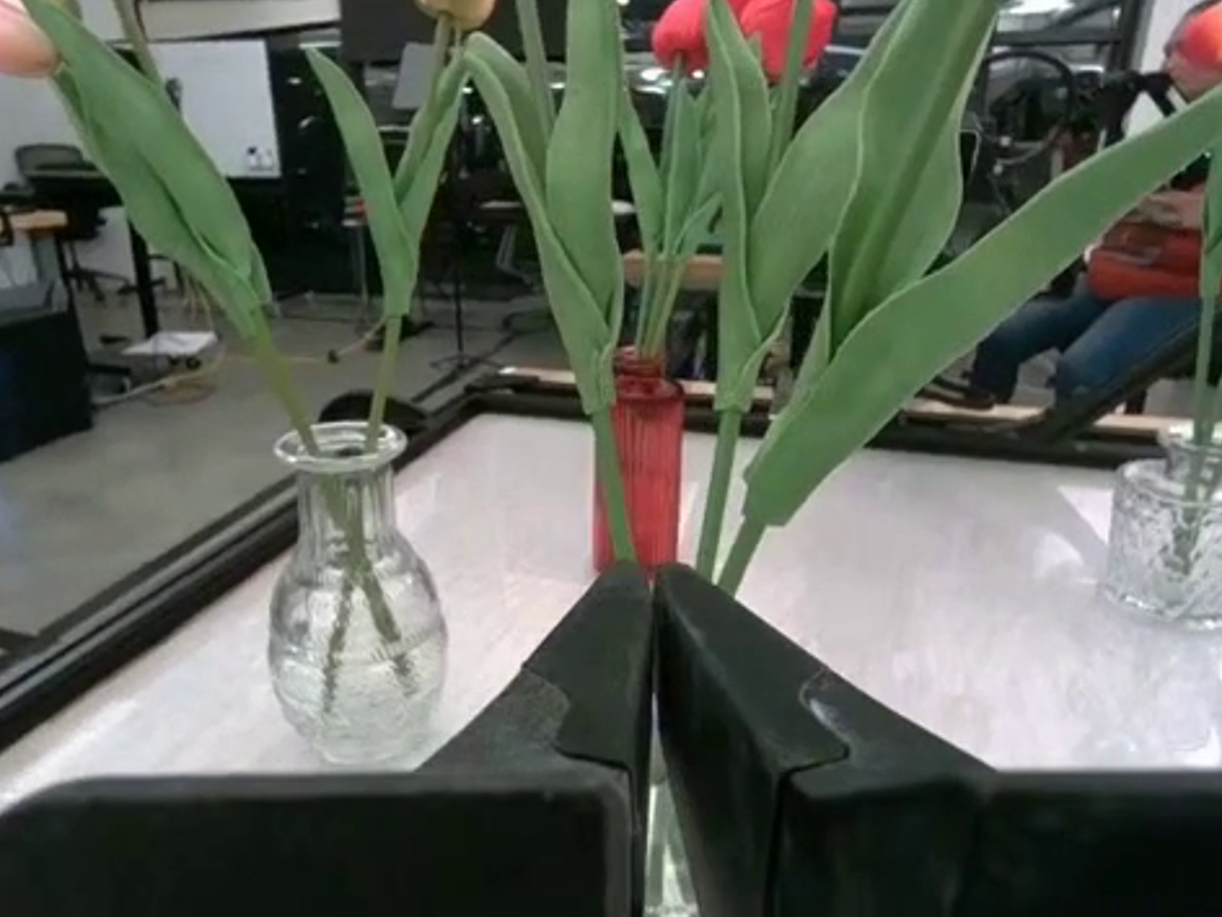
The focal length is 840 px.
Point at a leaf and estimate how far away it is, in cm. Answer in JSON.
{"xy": [363, 143], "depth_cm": 31.2}
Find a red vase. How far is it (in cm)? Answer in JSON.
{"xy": [651, 395], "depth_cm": 47.8}
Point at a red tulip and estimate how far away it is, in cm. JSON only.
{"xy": [6, 27], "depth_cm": 25.0}
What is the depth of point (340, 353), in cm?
437.3
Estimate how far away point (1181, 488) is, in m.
0.445
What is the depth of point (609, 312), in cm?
19.2
